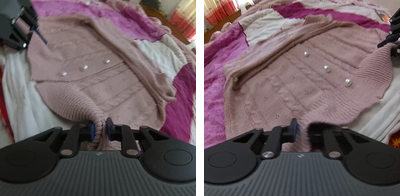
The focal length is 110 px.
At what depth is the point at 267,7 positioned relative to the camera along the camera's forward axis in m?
0.686

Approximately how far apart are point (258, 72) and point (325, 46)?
0.184 meters

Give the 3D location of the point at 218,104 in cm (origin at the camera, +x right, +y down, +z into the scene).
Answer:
(-22.3, 1.9, 24.1)

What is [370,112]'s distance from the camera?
0.407 ft

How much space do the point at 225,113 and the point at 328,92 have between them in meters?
0.197

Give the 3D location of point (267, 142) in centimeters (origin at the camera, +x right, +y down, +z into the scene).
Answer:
(-2.5, 3.2, 7.4)

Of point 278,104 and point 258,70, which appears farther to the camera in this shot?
point 258,70

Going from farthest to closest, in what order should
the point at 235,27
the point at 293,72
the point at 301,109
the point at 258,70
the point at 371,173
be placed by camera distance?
the point at 235,27, the point at 258,70, the point at 293,72, the point at 301,109, the point at 371,173

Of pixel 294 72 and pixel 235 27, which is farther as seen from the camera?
pixel 235 27

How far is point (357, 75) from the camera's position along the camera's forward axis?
0.593 feet

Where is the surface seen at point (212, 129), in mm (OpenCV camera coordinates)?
(-208, 76, 194)

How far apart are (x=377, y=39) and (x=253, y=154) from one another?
330mm

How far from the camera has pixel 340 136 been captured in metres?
0.088

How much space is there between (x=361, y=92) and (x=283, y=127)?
126 millimetres

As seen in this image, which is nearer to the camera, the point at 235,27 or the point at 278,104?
the point at 278,104

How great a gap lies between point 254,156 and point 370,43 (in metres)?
0.308

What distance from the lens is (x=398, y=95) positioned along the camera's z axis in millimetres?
106

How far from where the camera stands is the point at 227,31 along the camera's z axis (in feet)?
2.040

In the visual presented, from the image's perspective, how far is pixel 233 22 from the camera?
2.748ft

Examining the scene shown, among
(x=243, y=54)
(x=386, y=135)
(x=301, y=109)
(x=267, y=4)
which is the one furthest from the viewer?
(x=267, y=4)

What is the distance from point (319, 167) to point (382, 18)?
25.02 inches

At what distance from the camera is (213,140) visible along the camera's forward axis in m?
0.171

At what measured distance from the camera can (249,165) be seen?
0.048 metres
